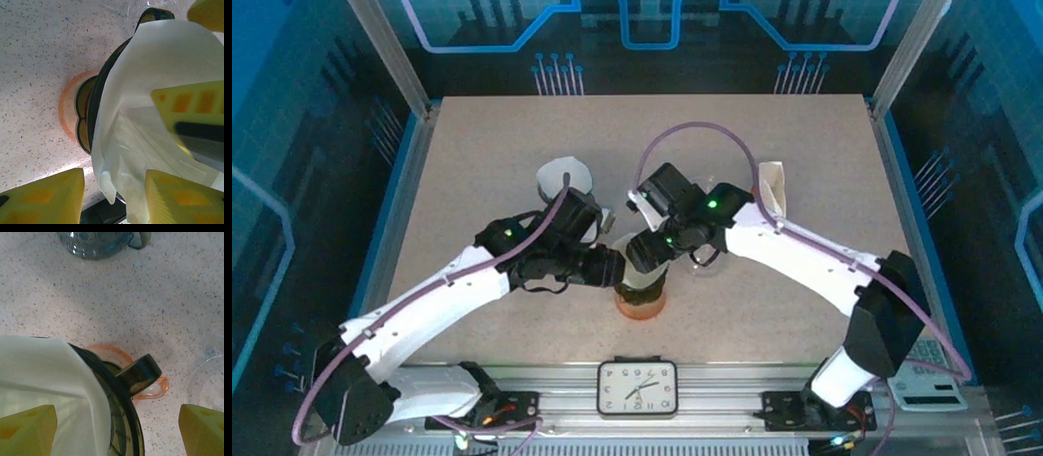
Find the depth of the dripper at (121, 416). A rough figure will do.

9cm

Quick one: depth of point (129, 283)? A rough figure will do.

24cm

Estimate how far from the lens point (145, 302) is. A rough figure will do.

24cm

How far from the camera would you say point (29, 290) is? A rough figure will do.

27cm

Which one is closer up, point (31, 430) or point (217, 367)?

point (31, 430)

The dripper at (121, 416) from point (12, 251), distance? A rough figure will do.

30cm

camera distance: point (197, 268) less than point (12, 251)? (yes/no)

yes

Roughly how far is point (31, 430) from point (29, 290) in the actual scene? A rough figure will do.

24cm

